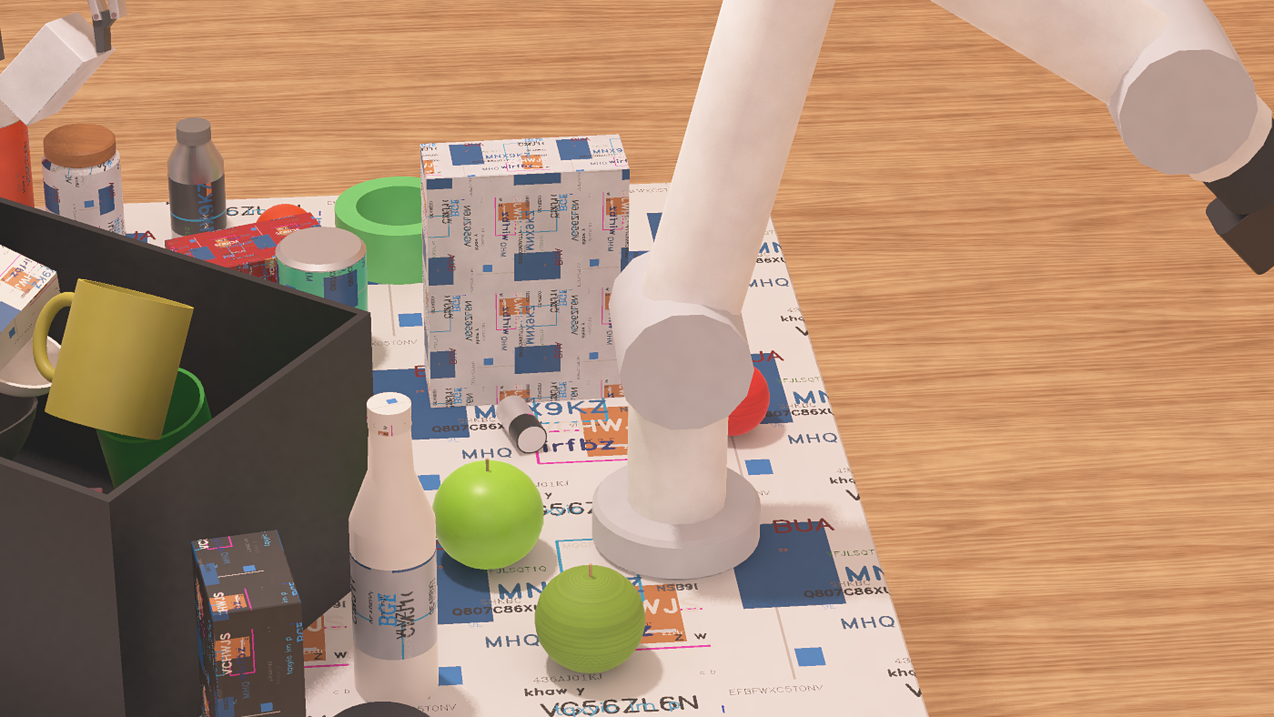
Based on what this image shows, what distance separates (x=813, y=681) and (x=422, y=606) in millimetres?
289

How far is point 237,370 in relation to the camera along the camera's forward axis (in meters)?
2.487

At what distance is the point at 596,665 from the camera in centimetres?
236.7

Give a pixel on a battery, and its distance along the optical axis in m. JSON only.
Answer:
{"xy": [521, 424], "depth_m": 2.646}

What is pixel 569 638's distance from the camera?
2.355m

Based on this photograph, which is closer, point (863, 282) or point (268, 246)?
point (268, 246)

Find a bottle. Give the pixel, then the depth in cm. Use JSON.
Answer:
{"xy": [196, 180], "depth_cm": 290.6}

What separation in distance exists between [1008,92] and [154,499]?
2.631 meters

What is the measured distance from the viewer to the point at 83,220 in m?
2.909

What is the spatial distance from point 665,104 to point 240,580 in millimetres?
2500

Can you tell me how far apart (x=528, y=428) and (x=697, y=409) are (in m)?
0.245

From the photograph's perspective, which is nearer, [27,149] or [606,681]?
[606,681]

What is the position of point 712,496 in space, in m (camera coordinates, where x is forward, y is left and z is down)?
(2.503, -0.057, 0.103)

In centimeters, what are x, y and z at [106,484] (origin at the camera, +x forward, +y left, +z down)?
(260.1, 41.3, 9.8)

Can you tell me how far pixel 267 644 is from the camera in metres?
2.179

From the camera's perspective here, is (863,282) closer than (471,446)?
No

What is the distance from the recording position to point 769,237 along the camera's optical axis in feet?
9.776

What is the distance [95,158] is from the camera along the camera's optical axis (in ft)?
9.474

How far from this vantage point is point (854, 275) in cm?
419.6
